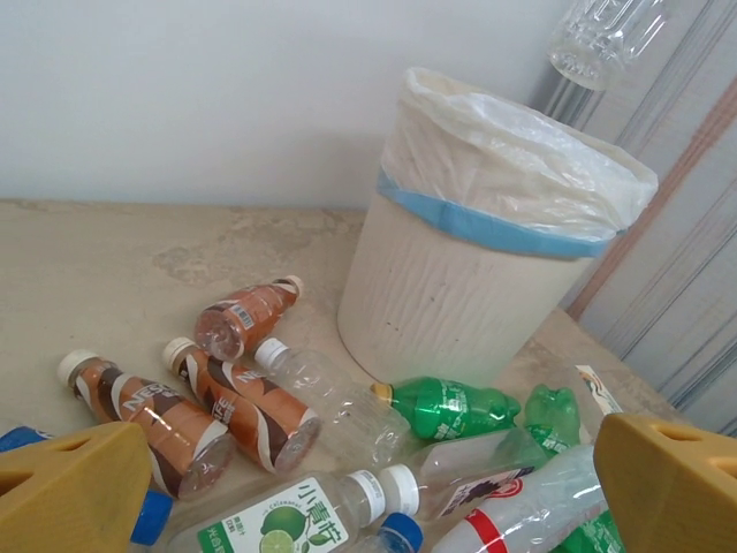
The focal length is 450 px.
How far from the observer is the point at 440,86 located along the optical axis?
1.628 feet

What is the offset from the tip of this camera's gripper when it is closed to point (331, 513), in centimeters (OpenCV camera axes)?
(-2.5, 14.2, 23.4)

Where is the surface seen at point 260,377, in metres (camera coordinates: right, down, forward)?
(-0.091, 0.091, 0.394)

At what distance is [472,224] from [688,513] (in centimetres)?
32.2

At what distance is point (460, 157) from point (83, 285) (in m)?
0.416

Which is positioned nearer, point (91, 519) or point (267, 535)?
point (91, 519)

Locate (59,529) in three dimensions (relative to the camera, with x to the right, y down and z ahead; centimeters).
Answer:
(-4.8, 4.0, 7.0)

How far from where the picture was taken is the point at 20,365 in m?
0.385

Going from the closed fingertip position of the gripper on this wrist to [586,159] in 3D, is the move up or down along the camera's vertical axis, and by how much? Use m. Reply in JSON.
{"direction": "up", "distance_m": 0.120}

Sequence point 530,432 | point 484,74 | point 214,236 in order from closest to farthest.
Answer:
point 530,432 → point 214,236 → point 484,74

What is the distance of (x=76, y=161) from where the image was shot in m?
0.599

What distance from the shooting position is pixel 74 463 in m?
0.073

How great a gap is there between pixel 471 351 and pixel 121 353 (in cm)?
34.6

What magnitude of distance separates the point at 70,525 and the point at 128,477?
16 mm

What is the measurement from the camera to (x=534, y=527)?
1.161 feet

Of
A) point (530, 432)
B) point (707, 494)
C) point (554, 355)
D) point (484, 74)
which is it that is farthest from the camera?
point (484, 74)

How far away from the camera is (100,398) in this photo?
1.137 ft

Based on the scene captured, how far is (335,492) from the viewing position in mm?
342

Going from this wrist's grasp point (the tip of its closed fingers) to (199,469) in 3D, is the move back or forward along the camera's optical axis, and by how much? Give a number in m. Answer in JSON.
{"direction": "forward", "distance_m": 0.223}

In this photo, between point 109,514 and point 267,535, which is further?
point 267,535

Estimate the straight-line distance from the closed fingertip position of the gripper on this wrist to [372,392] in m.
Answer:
0.360

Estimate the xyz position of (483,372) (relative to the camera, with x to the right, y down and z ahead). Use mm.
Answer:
(130, 108, 491)

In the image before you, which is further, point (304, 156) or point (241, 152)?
point (304, 156)

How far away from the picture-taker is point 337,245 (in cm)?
73.5

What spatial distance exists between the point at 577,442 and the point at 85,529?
50.0 cm

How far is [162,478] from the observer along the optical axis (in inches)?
12.19

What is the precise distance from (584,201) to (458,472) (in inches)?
9.79
